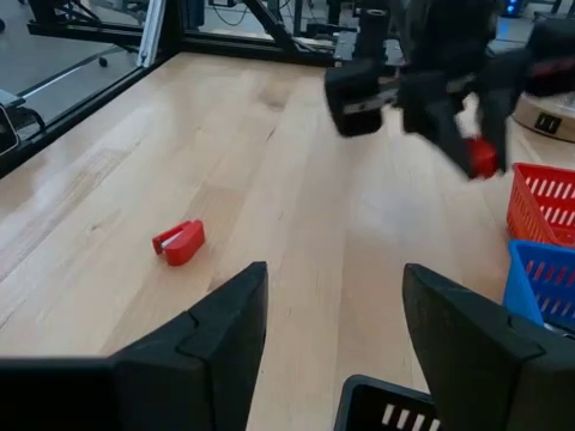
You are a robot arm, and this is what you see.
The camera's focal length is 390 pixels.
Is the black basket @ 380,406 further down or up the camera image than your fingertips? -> down
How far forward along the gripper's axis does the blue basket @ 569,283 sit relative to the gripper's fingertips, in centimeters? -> 12.9
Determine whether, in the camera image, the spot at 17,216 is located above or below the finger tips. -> above
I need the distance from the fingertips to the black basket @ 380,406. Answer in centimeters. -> 9.4
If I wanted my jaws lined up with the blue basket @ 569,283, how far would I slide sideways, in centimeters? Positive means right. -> 16.9
